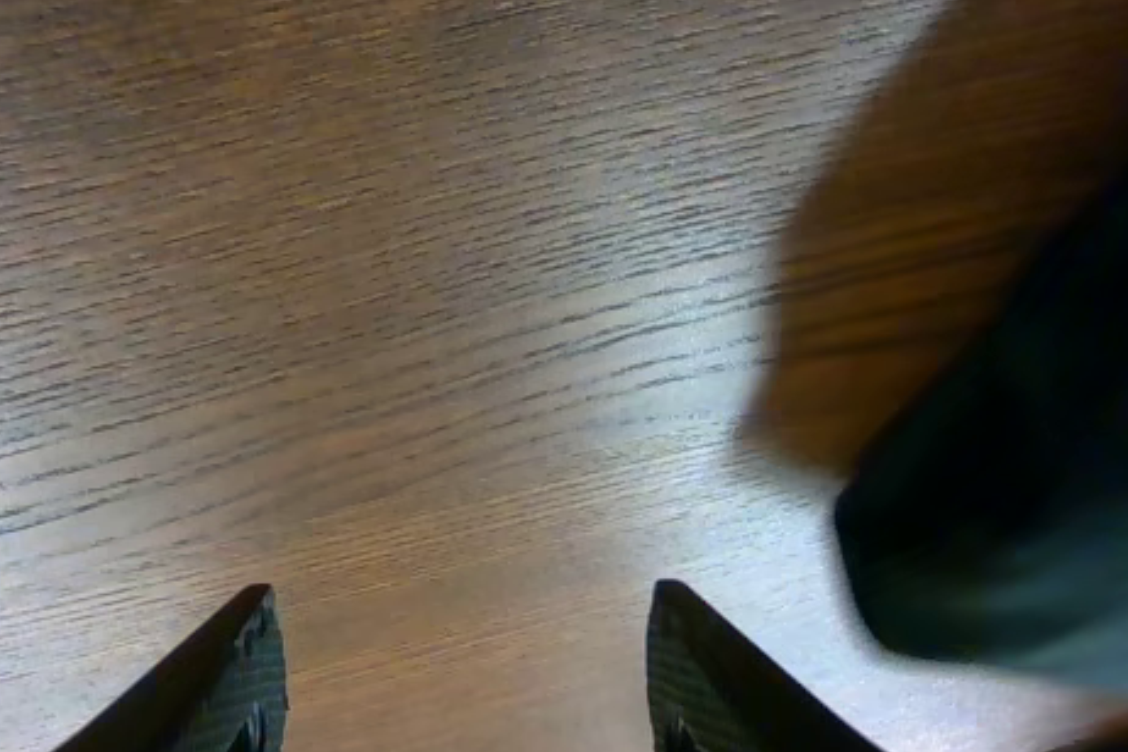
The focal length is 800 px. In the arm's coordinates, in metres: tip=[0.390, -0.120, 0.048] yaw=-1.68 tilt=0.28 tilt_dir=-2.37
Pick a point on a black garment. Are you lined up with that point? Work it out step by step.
Black garment: pixel (1046, 499)
Where the gripper would land: (397, 347)
Error right in the image ~ 0.118 m
Error up in the image ~ -0.027 m
Image right, in the arm's axes = (cos(yaw), sin(yaw)) = (cos(-1.68), sin(-1.68)) = (-0.109, -0.994)
Image up, in the arm's axes = (-sin(yaw), cos(yaw)) = (0.994, -0.109)
Move = error right * image right + error up * image up = 0.118 * (-0.109, -0.994) + (-0.027) * (0.994, -0.109) = (-0.040, -0.114) m
Target = tip + move = (0.390, -0.120) + (-0.040, -0.114) = (0.350, -0.234) m
Length of the move = sqrt((-0.040)**2 + (-0.114)**2) = 0.121 m
Lined up (within 0.02 m)? 0.121 >= 0.02, so no
